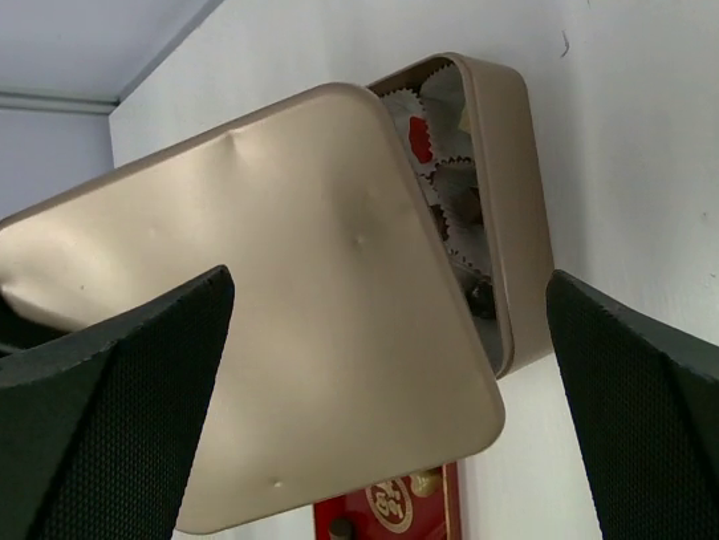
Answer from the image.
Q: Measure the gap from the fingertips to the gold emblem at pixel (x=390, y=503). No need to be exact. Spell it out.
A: thirty-five centimetres
